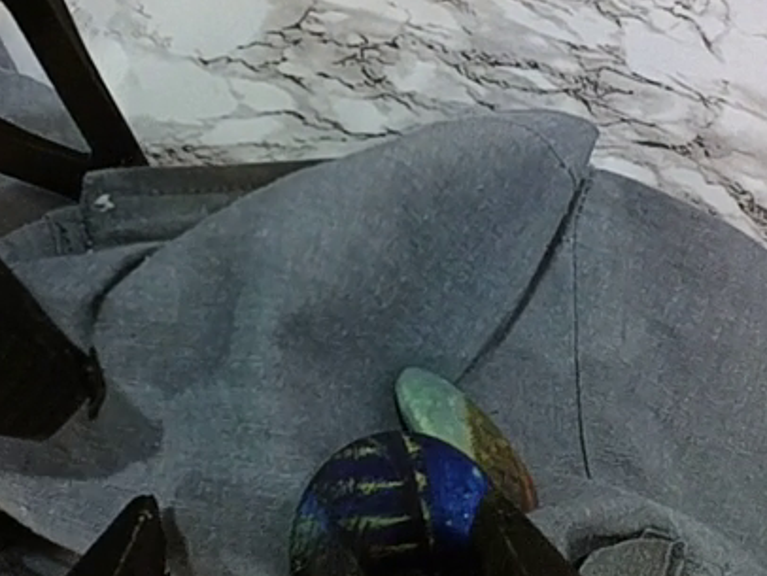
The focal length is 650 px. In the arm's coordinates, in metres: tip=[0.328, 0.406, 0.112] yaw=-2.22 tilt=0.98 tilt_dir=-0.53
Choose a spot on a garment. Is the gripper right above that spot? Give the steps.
Garment: at (698, 405)
Where the gripper would land: (316, 525)
Gap right in the image ~ 0.099 m
Gap up in the image ~ 0.023 m
Image right, in the arm's axes = (cos(yaw), sin(yaw)) = (cos(-2.22), sin(-2.22)) = (-0.605, -0.797)
Image up, in the arm's axes = (-sin(yaw), cos(yaw)) = (0.797, -0.605)
Move = gap right * image right + gap up * image up = 0.099 * (-0.605, -0.797) + 0.023 * (0.797, -0.605) = (-0.042, -0.093) m
Target = tip + move = (0.328, 0.406) + (-0.042, -0.093) = (0.286, 0.313) m
Distance to move = sqrt((-0.042)**2 + (-0.093)**2) = 0.102 m
Lined up (within 0.02 m)? 0.102 >= 0.02, so no
